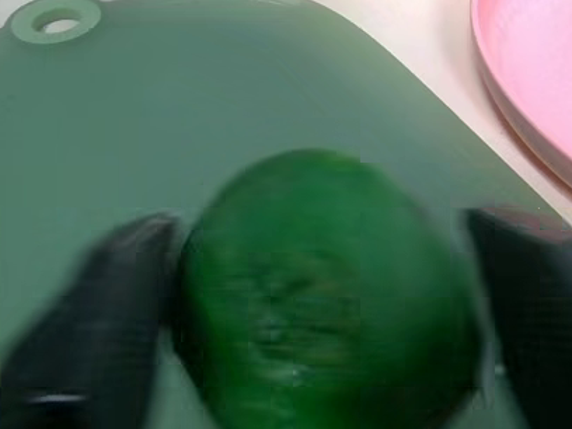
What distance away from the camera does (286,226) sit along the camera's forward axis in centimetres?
8.2

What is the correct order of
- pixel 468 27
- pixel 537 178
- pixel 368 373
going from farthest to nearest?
pixel 468 27
pixel 537 178
pixel 368 373

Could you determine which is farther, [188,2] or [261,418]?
[188,2]

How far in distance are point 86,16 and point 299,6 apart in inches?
3.49

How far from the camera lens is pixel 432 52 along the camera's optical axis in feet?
0.708

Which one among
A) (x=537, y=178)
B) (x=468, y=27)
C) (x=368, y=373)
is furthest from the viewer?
(x=468, y=27)

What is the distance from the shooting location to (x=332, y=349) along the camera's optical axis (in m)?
0.074

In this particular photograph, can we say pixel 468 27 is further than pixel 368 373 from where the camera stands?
Yes

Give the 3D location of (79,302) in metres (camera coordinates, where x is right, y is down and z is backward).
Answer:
(-0.026, 0.011, -0.068)

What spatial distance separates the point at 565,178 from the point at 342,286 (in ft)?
0.414

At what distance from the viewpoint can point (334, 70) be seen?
20.5 cm

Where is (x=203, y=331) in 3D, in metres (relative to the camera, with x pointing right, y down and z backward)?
(-0.012, 0.017, -0.082)

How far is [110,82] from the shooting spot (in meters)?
0.198

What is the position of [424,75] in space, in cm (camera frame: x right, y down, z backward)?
(5.2, -5.3, -20.9)

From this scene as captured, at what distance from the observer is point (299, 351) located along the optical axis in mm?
75

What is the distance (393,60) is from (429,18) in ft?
0.113

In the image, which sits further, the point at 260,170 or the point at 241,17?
the point at 241,17

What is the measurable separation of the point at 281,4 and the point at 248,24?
0.020 meters

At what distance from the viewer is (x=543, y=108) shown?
19.7cm

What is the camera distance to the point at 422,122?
19.1 centimetres

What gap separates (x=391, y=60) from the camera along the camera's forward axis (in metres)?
0.211

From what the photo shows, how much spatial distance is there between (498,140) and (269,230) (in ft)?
0.427
